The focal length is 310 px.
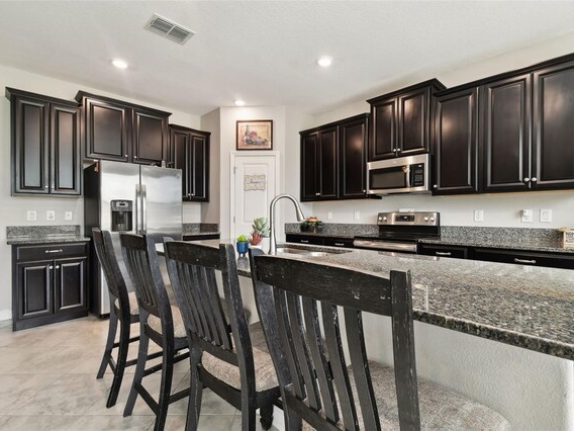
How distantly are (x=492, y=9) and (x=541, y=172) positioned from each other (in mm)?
1388

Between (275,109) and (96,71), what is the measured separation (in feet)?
7.58

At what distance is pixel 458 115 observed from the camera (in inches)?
122

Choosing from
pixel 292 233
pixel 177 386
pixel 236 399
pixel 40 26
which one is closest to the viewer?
pixel 236 399

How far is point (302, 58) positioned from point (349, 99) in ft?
4.57

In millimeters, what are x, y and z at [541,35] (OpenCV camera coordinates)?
(2315, -1633, 2763)

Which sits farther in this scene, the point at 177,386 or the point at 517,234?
the point at 517,234

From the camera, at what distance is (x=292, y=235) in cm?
472

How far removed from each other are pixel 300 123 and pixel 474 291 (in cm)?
433

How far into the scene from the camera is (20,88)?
11.9 ft

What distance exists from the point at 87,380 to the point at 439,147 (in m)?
3.69

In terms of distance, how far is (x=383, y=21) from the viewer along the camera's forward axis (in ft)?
8.55

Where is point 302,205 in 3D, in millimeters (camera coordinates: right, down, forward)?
(260, -156, 5049)

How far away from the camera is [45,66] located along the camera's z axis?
3.50 m

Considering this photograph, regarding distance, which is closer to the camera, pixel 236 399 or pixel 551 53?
pixel 236 399

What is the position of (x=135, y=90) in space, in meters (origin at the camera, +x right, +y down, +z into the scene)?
(-2.00, -1.65, 4.19)

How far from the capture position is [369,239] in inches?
143

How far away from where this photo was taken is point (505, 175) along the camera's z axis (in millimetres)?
2804

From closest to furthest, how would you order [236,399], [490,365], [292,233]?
[490,365]
[236,399]
[292,233]

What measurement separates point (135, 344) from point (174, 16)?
284cm

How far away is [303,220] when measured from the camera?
5.94 feet

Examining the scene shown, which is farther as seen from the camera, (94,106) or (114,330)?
(94,106)

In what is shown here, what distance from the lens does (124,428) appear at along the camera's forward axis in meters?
1.72
